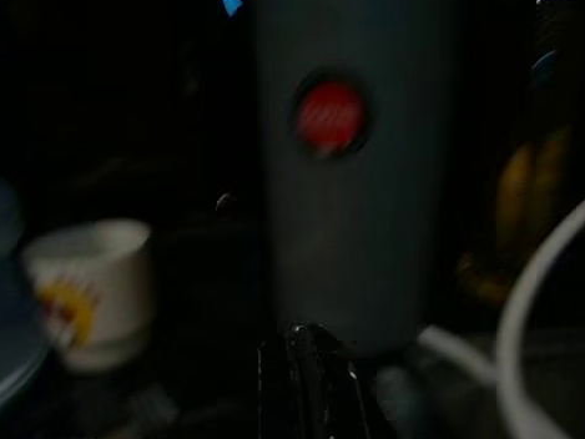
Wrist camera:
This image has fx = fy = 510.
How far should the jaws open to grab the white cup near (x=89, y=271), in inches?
2.8 in.

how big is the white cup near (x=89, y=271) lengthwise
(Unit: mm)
104 mm.

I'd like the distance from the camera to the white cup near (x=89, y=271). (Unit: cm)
30.4 cm.

